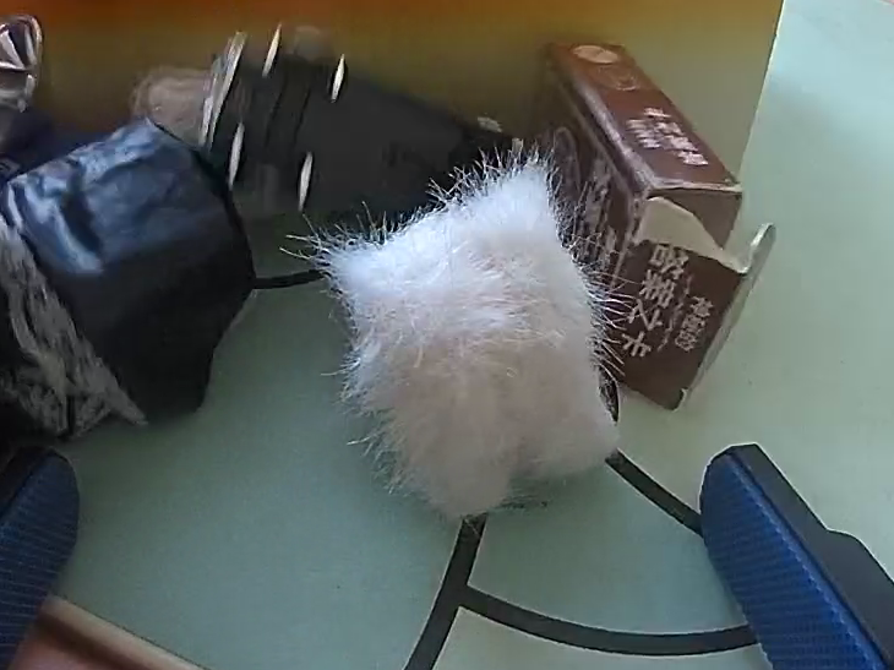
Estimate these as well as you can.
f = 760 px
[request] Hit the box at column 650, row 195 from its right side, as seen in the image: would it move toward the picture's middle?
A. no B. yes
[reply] B
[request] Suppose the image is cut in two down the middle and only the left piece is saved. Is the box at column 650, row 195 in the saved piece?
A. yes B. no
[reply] B
